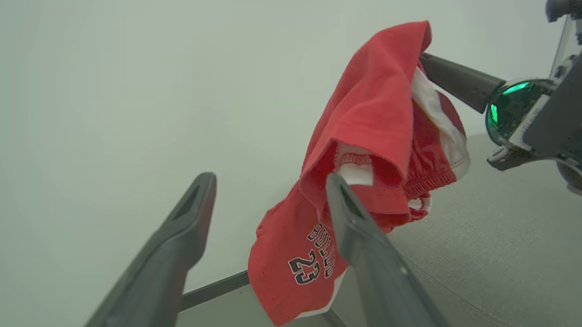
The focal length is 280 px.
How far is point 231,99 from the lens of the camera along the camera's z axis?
596 millimetres

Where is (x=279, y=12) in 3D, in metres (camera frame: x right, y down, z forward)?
(-0.023, -0.320, 0.585)

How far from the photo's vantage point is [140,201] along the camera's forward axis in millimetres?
557

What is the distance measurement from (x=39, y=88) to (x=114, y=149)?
0.151 m

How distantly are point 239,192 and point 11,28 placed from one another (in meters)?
0.517

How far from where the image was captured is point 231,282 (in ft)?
2.519

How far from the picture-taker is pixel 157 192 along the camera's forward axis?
571mm

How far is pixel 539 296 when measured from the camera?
389 millimetres

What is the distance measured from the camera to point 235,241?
2.410ft

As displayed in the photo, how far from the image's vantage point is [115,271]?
572mm

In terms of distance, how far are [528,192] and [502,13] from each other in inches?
30.76

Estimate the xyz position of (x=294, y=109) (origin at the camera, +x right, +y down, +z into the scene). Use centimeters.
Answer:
(1.0, -13.5, 69.6)

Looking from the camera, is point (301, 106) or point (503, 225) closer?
point (503, 225)

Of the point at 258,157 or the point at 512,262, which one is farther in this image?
the point at 258,157

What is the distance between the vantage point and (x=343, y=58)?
0.722 metres

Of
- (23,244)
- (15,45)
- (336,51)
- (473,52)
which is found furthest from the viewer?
(473,52)

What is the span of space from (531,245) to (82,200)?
814mm

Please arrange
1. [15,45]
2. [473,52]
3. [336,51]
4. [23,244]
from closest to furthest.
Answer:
1. [15,45]
2. [23,244]
3. [336,51]
4. [473,52]

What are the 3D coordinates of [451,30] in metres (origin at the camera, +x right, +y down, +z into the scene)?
(0.515, -0.427, 0.913)

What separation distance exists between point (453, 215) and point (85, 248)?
0.739m

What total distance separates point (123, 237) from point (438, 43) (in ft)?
3.416

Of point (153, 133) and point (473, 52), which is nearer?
point (153, 133)

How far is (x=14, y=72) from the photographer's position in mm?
380
